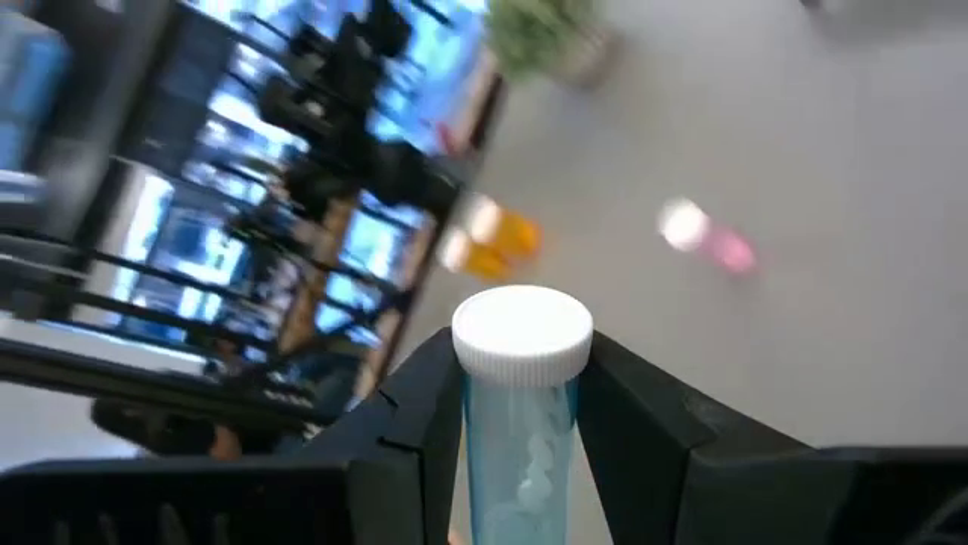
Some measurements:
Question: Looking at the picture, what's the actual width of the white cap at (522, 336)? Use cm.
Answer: 2.6 centimeters.

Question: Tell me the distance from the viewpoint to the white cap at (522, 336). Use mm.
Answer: 89 millimeters.

